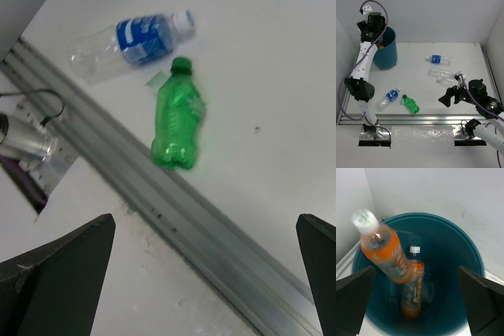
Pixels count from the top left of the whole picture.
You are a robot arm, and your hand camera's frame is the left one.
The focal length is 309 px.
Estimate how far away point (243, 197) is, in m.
0.40
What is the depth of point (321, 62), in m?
0.39
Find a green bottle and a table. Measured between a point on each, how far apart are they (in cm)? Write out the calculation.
Green bottle: pixel (176, 115), depth ~ 40.2 cm
Table: pixel (306, 139), depth ~ 38.1 cm
Difference in the image plane ~ 16.6 cm
Depth difference = 40.2 - 38.1 = 2.1 cm
Distance = sqrt(difference in the image plane**2 + depth difference**2) = sqrt(16.6**2 + 2.1**2) = 16.7 cm
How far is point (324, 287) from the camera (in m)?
0.11
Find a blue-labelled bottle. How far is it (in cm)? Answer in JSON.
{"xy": [130, 39], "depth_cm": 44.5}
